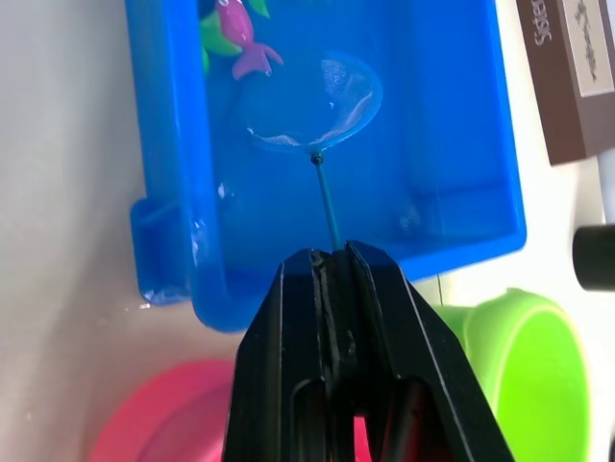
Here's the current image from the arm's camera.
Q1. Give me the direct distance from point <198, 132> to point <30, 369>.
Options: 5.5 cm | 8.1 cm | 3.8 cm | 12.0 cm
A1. 12.0 cm

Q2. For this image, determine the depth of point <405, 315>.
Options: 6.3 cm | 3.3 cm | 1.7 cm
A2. 6.3 cm

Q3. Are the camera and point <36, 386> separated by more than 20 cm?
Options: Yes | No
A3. No

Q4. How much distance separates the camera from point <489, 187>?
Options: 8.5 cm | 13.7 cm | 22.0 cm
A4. 22.0 cm

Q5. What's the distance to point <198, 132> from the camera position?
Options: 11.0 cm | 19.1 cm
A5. 11.0 cm

